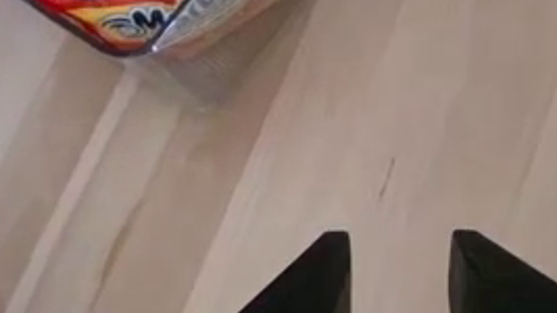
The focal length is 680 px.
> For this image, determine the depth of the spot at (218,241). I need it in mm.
356mm
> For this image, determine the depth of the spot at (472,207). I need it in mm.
328mm
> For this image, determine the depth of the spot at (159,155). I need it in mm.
380mm
